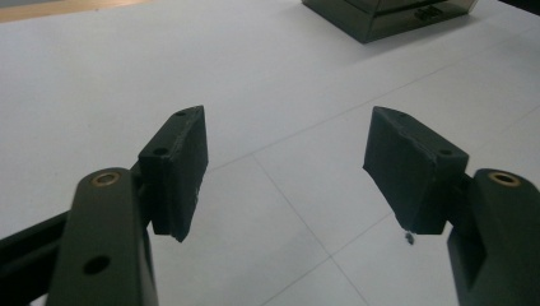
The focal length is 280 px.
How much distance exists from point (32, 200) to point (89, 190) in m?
0.15

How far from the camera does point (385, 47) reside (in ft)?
1.10

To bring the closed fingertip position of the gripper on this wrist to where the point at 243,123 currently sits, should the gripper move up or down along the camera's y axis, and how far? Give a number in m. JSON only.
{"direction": "up", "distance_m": 0.021}

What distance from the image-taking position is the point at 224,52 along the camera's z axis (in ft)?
0.99

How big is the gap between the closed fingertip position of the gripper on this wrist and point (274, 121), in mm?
133

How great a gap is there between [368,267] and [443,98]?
20.5cm

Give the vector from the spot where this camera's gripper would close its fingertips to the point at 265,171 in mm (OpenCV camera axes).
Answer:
(-8, 18, 96)

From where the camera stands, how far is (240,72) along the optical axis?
281 millimetres

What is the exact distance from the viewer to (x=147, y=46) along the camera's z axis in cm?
29.9

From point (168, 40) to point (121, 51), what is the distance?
52 mm

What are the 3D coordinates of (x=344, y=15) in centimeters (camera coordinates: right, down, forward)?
(9.3, -17.2, 34.4)

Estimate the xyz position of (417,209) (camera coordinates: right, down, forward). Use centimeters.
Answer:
(4.5, 1.7, 8.4)

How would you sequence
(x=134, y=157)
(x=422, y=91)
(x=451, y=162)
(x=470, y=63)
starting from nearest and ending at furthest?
(x=451, y=162) → (x=134, y=157) → (x=422, y=91) → (x=470, y=63)

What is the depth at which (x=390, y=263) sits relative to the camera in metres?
0.17

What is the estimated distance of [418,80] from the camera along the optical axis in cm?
29.5

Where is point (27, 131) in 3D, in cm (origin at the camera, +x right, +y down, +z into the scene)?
(-18.5, -1.6, 20.9)

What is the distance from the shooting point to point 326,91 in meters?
0.27

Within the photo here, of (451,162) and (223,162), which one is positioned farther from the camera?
(223,162)

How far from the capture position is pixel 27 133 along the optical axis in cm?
20.8

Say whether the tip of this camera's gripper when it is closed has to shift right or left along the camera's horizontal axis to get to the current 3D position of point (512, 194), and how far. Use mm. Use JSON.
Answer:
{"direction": "right", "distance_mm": 55}

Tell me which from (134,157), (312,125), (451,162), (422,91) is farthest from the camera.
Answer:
(422,91)

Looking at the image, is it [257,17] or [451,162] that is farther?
[257,17]

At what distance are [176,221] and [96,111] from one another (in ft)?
0.64

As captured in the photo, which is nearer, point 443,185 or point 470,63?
point 443,185

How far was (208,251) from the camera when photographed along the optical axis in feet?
0.53

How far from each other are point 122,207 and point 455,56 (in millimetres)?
399

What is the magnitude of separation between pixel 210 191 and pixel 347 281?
0.10m
